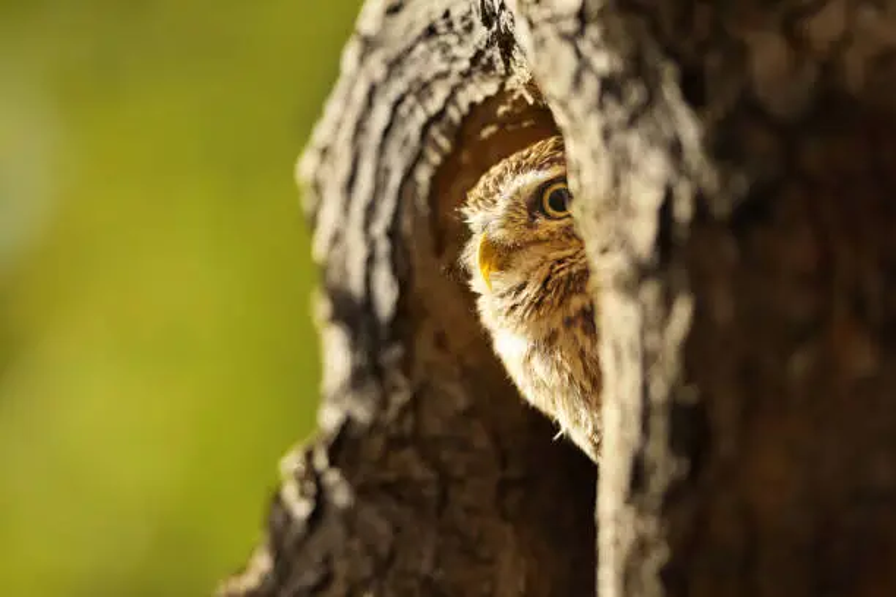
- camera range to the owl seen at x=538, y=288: 42 centimeters
